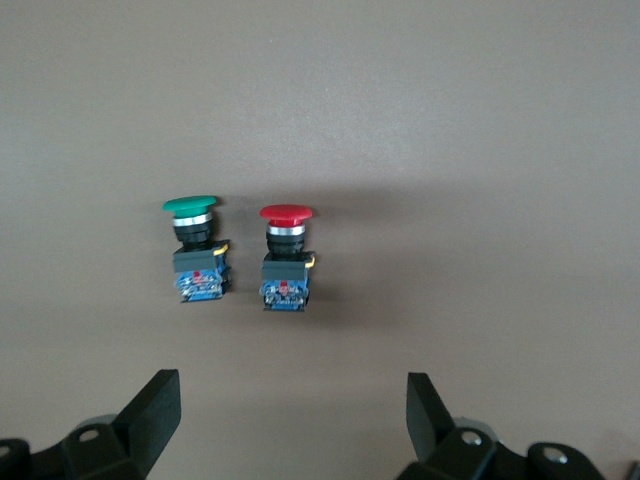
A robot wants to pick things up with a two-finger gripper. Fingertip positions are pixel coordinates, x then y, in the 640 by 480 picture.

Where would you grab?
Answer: [[254, 254], [328, 257]]

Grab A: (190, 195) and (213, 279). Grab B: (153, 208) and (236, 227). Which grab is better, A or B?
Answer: B

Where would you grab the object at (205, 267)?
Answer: [[169, 247], [241, 244]]

